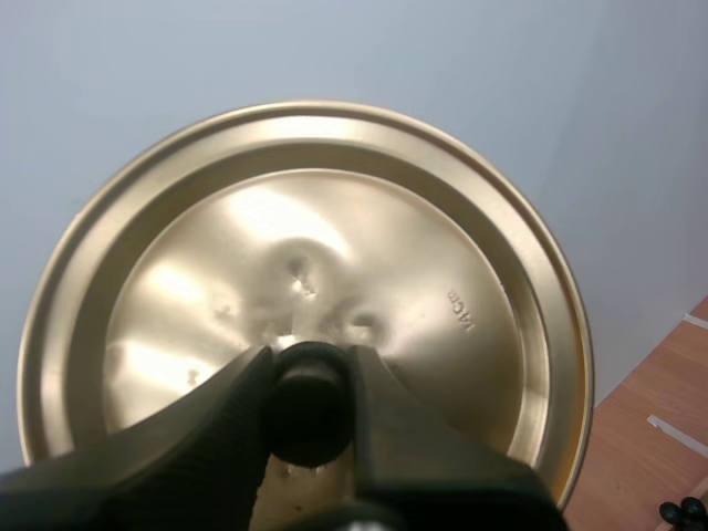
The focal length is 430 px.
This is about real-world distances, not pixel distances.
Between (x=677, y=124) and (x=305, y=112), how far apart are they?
1.776 feet

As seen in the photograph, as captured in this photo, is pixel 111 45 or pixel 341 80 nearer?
pixel 111 45

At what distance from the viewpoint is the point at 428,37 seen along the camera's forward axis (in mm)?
345

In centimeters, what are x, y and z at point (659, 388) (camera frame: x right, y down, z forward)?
(40.2, 16.8, 57.5)

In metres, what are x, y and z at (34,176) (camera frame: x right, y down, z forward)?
(-0.202, -0.054, 0.263)

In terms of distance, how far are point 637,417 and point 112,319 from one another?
640 millimetres

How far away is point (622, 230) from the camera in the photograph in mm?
521

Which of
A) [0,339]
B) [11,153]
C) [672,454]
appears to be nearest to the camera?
[11,153]

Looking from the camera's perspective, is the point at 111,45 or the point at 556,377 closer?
the point at 556,377

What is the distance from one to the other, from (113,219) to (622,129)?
512mm

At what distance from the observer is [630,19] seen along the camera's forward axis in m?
0.430

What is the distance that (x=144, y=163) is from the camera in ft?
0.485

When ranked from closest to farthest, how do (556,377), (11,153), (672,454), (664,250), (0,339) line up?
1. (556,377)
2. (11,153)
3. (0,339)
4. (672,454)
5. (664,250)

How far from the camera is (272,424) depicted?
0.363 ft

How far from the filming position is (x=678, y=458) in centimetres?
50.7

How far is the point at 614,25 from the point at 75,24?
1.523 ft

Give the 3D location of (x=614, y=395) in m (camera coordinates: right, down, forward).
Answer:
(0.357, 0.186, 0.603)

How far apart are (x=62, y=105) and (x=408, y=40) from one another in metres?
0.247

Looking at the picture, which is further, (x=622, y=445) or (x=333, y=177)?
(x=622, y=445)

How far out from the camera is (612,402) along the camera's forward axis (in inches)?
23.56

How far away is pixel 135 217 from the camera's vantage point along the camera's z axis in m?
0.149

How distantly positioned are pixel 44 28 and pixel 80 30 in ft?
0.056

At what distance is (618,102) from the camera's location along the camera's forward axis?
458 mm
